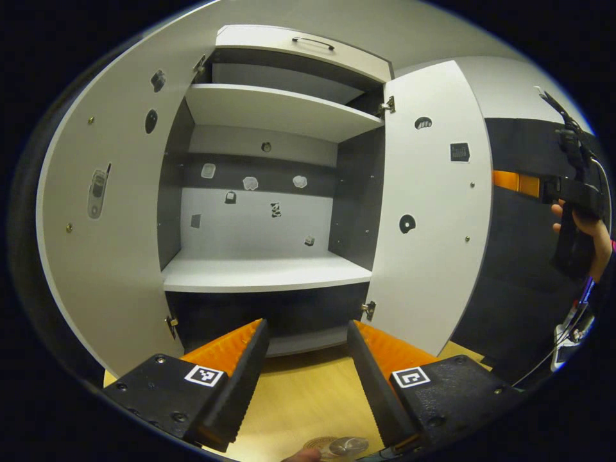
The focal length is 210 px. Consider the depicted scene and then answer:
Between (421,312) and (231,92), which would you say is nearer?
(421,312)

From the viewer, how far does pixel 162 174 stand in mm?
295

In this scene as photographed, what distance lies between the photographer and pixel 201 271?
0.359 m

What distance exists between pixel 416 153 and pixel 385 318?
37.6 cm

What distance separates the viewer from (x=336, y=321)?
1.584ft

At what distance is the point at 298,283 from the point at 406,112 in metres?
0.472

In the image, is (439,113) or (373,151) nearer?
(439,113)

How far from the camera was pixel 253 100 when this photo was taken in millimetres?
368

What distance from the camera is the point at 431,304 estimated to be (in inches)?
10.29

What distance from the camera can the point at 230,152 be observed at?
539mm

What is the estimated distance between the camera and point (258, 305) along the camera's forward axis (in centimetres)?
54.4

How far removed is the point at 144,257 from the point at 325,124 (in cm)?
54.3

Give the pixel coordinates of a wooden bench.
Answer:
(306, 398)

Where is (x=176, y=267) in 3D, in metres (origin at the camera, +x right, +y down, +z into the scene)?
(-0.271, 0.084, 0.353)

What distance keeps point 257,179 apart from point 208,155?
177 millimetres

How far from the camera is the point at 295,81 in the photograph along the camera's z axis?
0.477 m

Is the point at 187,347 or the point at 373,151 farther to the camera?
the point at 373,151

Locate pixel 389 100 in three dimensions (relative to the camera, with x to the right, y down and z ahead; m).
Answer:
(0.206, -0.381, 0.394)
